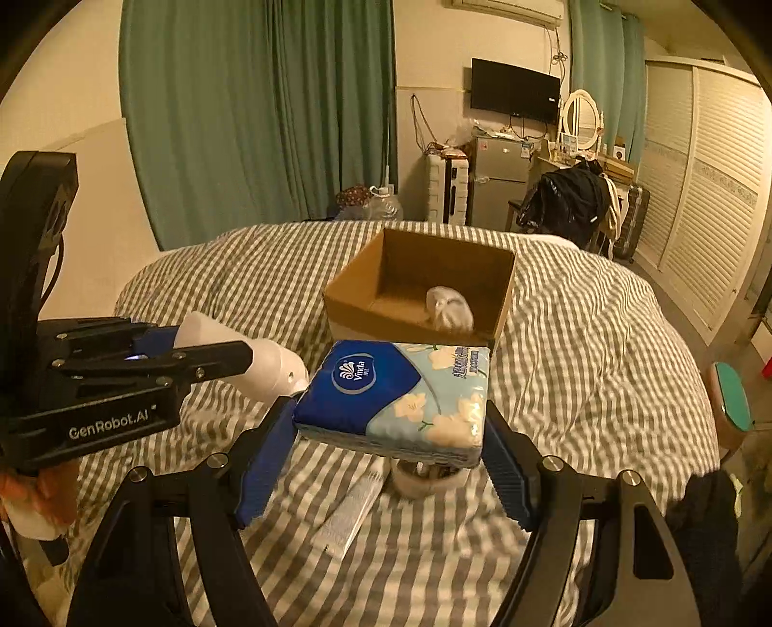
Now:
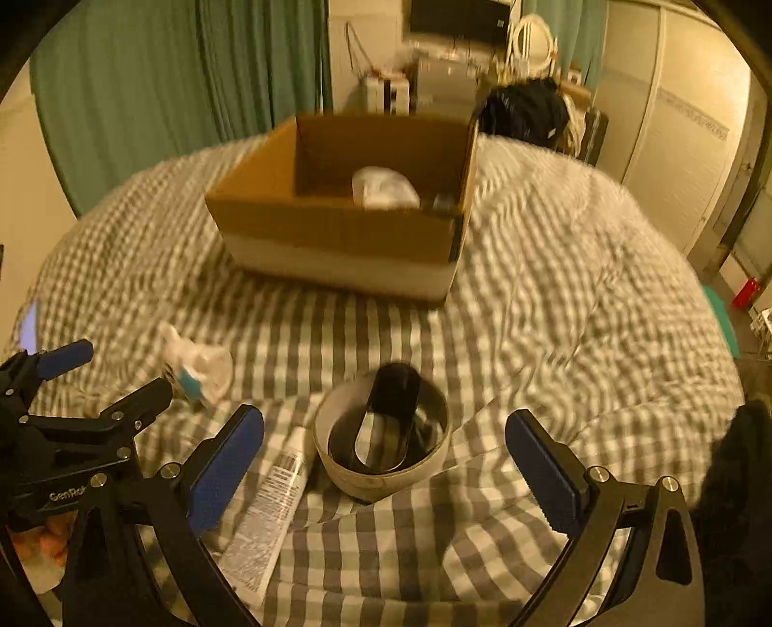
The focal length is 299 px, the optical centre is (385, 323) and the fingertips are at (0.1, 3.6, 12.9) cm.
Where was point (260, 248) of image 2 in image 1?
[356, 336]
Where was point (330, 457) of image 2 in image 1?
[398, 471]
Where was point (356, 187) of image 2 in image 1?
[429, 302]
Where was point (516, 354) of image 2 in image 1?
[522, 427]
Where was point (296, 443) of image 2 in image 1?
[377, 465]
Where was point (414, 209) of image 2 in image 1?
[468, 330]
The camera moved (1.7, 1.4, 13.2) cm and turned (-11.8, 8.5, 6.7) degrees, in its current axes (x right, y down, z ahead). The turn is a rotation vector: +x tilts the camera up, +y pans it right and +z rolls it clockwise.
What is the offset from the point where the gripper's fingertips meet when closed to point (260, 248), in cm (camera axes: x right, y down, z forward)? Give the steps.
Match in image 1: (356, 336)
Lens distortion: too large to triangulate
Estimated depth: about 24.0 cm
Right of the camera: about -11.0 cm
Down from the camera: about -6.7 cm
From the fingertips = (right, down, depth) - fingertips = (-11.0, -6.7, 24.0) - (0.1, 3.6, 12.9) = (-11.1, -10.3, 11.1) cm
If I closed now, would that point be between the fingertips? no
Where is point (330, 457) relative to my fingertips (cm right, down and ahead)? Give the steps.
Match in image 1: (398, 471)
Lens distortion: too large to triangulate
Estimated depth: about 14.1 cm
Right of the camera: about -2.9 cm
Down from the camera: about 6.9 cm
From the fingertips = (right, down, depth) - fingertips = (-2.9, 6.9, 14.1) - (0.1, 3.6, 12.9) = (-3.0, 3.3, 1.2) cm
If I closed now, would that point be between the fingertips? no
